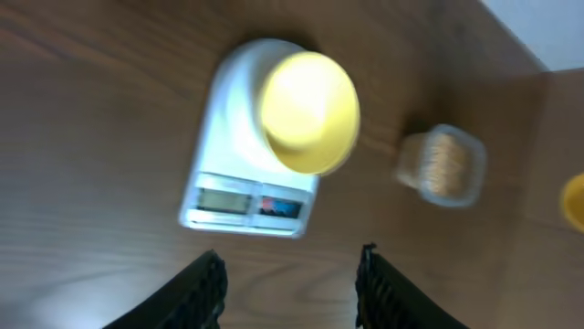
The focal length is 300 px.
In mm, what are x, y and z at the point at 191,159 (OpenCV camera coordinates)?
(-110, -6, 316)

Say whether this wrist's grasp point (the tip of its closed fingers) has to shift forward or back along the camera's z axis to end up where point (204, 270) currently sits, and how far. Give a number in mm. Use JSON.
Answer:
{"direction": "back", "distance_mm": 19}

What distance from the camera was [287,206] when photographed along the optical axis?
0.368 metres

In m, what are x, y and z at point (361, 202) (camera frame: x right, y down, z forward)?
(0.106, 0.059, 0.467)

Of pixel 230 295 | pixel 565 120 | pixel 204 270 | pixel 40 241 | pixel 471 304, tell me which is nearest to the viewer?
pixel 204 270

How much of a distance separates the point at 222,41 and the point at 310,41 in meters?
0.119

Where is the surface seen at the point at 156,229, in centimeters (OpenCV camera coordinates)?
(-14.3, 6.7, 30.5)

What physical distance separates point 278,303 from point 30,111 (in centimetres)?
34.5

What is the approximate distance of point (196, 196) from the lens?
0.305m

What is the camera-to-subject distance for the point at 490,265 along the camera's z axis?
761 millimetres

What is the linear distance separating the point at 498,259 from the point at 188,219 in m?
0.836

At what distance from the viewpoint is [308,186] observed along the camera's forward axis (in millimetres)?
378

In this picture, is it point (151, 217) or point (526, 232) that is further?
point (526, 232)

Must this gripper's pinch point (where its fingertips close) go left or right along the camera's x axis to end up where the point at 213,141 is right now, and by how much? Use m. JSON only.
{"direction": "left", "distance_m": 0.082}

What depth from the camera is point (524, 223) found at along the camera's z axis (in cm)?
82.3

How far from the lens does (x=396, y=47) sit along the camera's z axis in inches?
18.46

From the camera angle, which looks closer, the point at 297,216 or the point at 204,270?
the point at 204,270

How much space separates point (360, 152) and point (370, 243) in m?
0.156

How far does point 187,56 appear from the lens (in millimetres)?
301

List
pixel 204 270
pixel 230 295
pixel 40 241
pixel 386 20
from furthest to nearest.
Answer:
pixel 386 20 > pixel 230 295 > pixel 40 241 > pixel 204 270

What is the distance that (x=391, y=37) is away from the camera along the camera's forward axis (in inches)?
18.09

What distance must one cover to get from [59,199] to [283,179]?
0.217 metres

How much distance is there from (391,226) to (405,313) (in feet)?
1.585

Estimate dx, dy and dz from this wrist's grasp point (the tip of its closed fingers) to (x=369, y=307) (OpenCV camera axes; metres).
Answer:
(0.022, 0.007, -0.011)

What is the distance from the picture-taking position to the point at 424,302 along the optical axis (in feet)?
0.210

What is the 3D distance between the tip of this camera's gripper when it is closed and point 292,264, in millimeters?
329

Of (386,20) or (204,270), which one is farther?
(386,20)
